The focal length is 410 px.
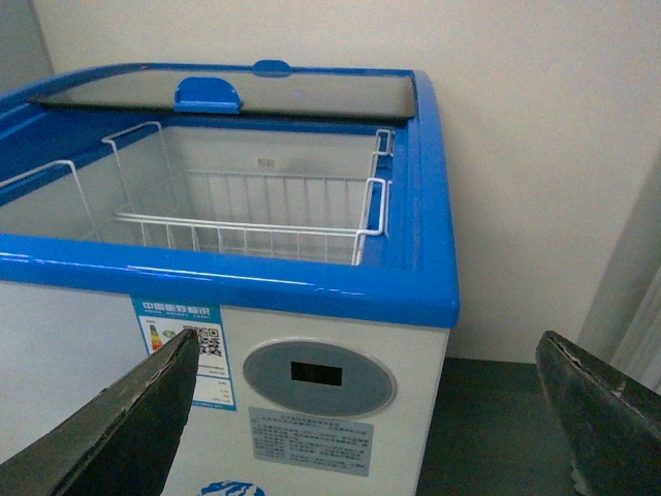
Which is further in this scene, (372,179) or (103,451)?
(372,179)

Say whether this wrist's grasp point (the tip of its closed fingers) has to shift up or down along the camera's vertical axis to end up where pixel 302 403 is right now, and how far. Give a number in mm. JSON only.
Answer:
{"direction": "down", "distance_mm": 103}

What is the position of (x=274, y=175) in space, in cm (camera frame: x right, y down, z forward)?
(-11.4, -15.6, 82.6)

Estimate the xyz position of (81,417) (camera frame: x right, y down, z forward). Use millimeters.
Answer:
(-43, 28, 70)

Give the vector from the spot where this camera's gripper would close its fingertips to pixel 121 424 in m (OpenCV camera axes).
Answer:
(-0.043, 0.007, -0.031)

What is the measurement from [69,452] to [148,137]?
78.7cm

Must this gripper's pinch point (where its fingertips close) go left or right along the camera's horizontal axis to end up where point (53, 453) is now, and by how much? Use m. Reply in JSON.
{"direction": "left", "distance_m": 0.050}

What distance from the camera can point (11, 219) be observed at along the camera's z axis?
517 mm

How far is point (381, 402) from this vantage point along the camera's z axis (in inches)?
12.72

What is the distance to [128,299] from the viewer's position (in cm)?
31.9

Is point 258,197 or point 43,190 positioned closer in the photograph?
point 43,190

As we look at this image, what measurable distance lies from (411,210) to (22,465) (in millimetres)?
334

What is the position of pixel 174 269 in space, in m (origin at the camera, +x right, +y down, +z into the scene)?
(-0.114, 0.012, 0.297)

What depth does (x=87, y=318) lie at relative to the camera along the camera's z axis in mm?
338

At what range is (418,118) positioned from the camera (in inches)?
20.88

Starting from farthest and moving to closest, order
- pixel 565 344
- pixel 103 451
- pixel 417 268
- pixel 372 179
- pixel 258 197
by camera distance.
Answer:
pixel 258 197
pixel 372 179
pixel 417 268
pixel 565 344
pixel 103 451

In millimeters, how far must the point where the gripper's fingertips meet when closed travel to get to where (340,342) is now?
207

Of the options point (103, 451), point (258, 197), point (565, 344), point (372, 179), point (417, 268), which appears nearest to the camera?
point (103, 451)

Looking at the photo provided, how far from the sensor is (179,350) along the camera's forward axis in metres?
0.089

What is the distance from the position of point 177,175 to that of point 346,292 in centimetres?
68.6

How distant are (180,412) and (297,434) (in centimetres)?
30.0

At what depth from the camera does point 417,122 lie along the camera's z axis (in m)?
0.515

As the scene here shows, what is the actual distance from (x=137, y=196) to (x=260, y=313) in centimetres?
53.4

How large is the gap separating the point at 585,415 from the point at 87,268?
0.324m

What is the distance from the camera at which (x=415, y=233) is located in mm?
332

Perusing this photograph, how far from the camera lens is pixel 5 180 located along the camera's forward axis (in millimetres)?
516
